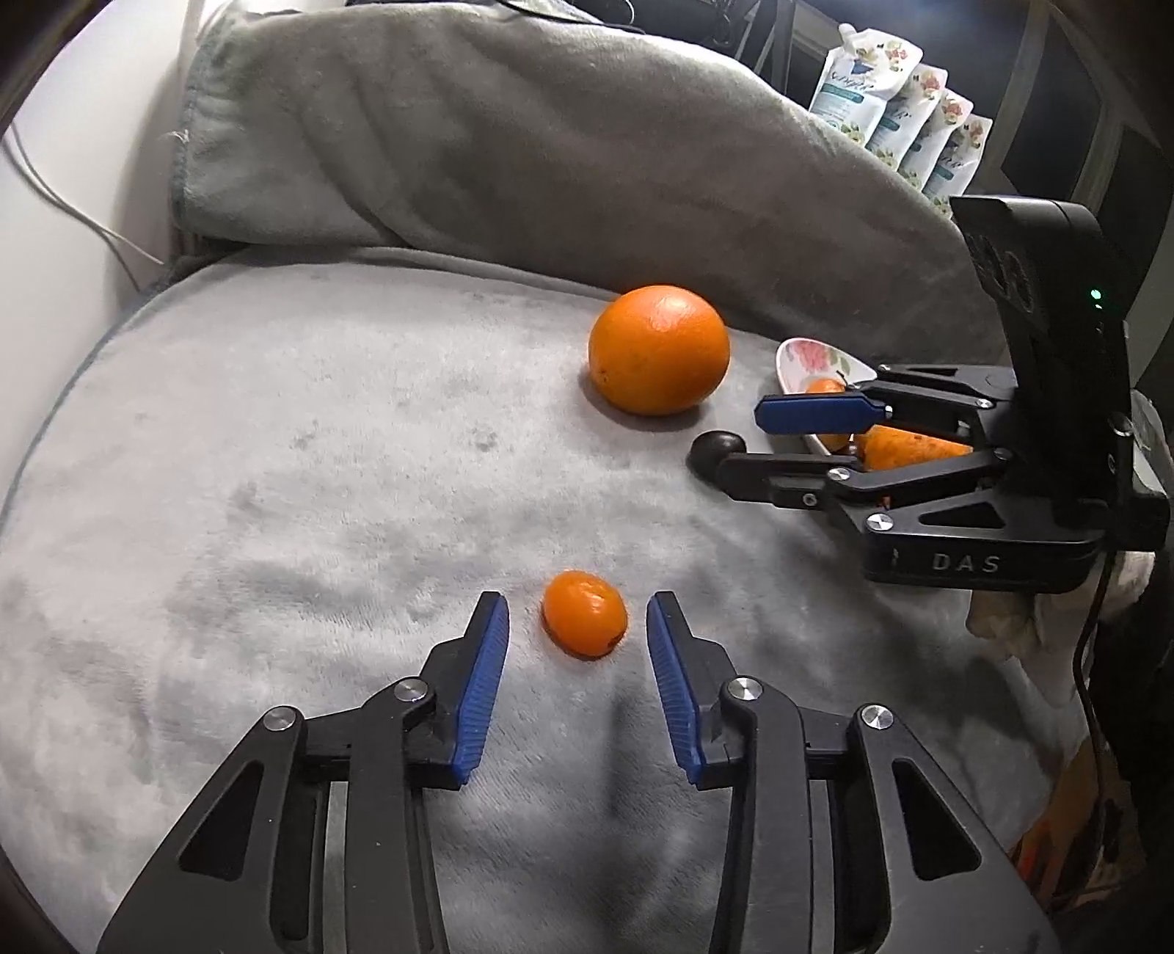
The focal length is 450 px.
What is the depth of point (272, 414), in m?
0.162
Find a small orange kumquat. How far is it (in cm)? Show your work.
Location: (585, 611)
Endpoints: (545, 588), (620, 641)
Span in the image = sqrt((620 - 545)**2 + (641 - 588)**2) = 92 px
Physical span ~ 2.9 cm
Depth = focal length * physical span / span in the image = 450 * 2.9 / 92 = 14.2 cm
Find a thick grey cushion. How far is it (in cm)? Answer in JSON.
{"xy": [514, 147], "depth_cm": 21.7}
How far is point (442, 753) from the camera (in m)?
0.067
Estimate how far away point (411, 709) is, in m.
0.072
